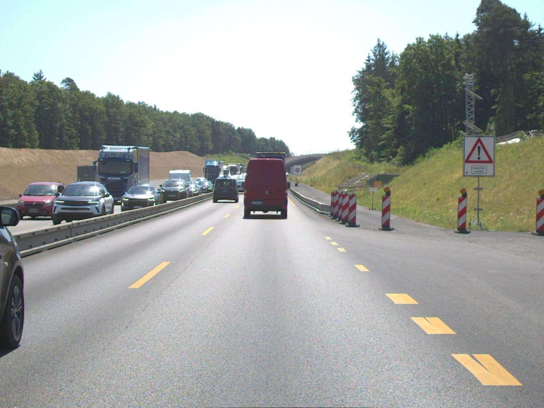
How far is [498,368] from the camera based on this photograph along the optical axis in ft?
32.3

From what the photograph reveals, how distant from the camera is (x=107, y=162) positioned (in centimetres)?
7770

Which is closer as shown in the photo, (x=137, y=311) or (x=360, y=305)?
(x=137, y=311)

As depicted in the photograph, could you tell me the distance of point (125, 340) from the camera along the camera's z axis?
11450mm

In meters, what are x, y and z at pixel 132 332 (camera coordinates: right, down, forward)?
(-1.43, 1.32, 12.00)

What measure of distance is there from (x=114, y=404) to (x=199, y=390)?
2.61 feet

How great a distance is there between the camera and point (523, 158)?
2562 inches

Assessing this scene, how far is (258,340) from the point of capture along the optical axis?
11.5 m

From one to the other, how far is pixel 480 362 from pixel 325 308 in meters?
4.53

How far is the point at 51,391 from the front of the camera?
8604 millimetres

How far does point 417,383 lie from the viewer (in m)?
9.09

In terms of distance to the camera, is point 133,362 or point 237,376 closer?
point 237,376

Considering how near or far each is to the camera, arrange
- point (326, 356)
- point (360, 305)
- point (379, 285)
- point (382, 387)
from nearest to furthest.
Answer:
point (382, 387), point (326, 356), point (360, 305), point (379, 285)

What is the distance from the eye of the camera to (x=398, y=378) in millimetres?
9287

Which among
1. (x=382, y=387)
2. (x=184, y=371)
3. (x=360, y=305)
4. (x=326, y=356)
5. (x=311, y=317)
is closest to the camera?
(x=382, y=387)

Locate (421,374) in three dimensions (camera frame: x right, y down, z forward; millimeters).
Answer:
(1248, 1419, 9736)

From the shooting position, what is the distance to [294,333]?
11.9 metres

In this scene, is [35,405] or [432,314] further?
[432,314]

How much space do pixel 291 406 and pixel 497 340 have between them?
160 inches

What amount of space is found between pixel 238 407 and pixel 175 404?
437 millimetres

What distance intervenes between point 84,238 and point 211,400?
22.1 metres

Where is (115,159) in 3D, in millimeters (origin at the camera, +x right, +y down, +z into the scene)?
(-10337, -2924, 76904)

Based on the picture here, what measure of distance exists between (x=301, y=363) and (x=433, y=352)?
1541 mm
